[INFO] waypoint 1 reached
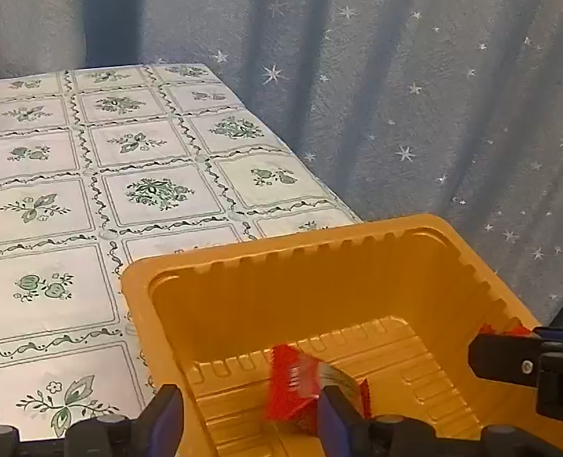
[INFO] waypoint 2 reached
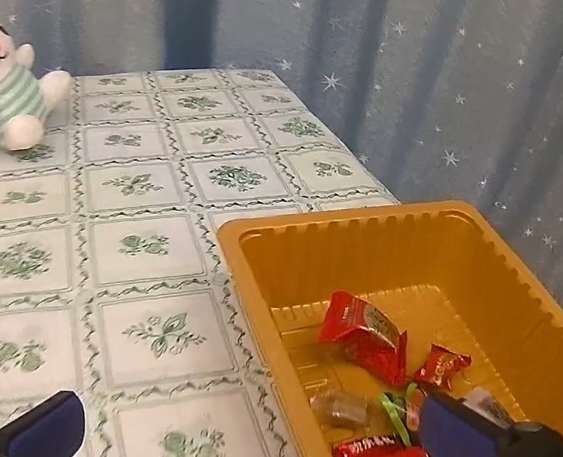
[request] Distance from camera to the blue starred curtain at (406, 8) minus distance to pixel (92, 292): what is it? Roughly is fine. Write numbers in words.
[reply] Forty centimetres
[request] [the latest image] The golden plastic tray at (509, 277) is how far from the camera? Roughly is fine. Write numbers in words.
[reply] Thirty-six centimetres
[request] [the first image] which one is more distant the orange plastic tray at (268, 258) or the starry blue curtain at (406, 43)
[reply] The starry blue curtain
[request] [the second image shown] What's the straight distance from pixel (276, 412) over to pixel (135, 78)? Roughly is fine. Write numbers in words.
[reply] Fifty-three centimetres
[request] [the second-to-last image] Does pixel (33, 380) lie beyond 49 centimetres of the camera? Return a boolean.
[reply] False
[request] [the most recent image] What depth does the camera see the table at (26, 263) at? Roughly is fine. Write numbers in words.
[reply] Thirty-seven centimetres
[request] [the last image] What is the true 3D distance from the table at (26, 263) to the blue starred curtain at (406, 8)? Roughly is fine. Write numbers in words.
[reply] Sixty-eight centimetres
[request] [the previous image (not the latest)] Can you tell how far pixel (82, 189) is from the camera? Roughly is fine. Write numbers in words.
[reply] Forty centimetres
